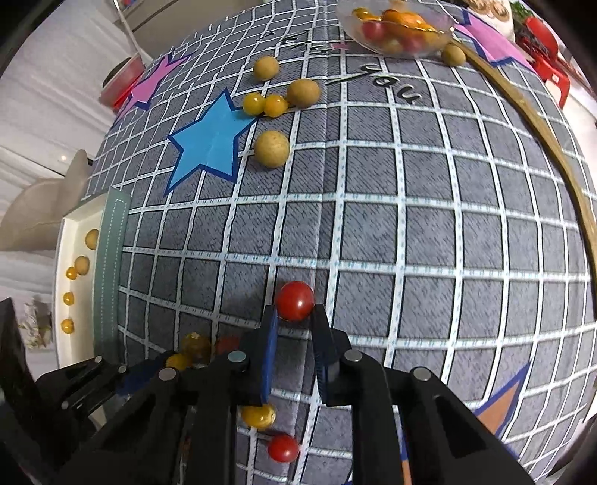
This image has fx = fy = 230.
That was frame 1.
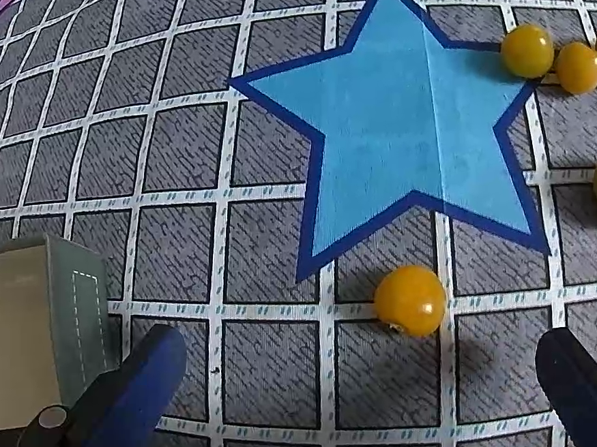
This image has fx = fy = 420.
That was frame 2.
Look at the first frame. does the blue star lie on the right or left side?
Left
